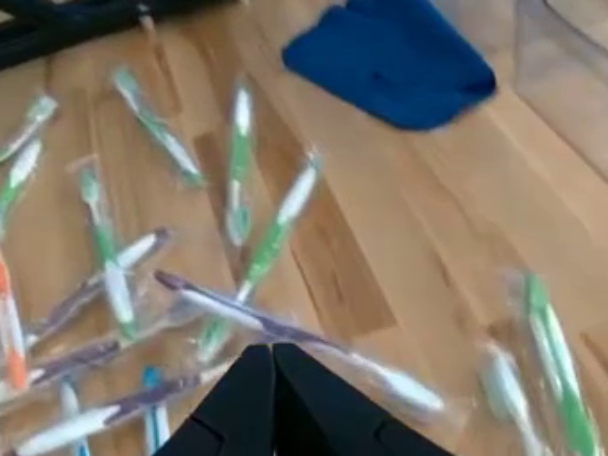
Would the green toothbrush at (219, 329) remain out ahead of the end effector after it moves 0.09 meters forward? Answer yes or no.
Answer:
yes
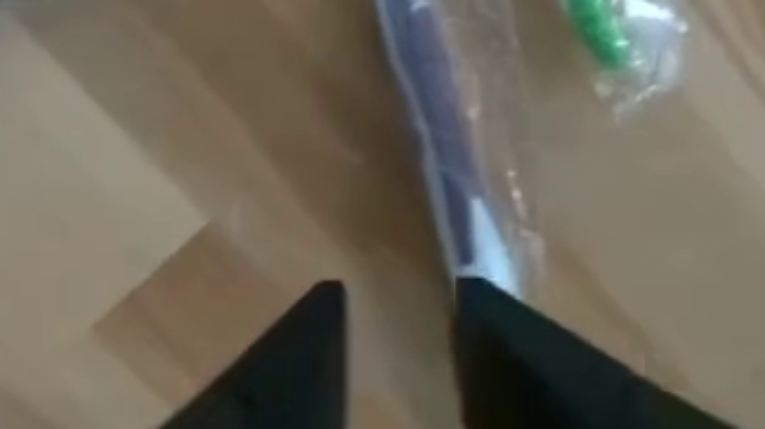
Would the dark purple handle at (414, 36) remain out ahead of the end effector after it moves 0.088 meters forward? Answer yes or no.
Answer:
no
